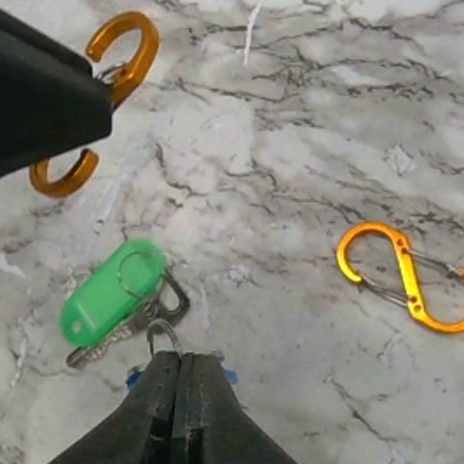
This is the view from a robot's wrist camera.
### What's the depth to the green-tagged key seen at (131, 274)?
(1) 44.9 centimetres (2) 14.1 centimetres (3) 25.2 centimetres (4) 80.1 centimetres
3

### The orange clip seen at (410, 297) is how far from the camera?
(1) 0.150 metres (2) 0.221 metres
2

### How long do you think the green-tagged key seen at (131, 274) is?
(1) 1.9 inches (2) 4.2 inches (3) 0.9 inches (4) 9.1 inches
1

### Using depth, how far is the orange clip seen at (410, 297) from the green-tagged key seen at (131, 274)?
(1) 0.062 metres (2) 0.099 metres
2

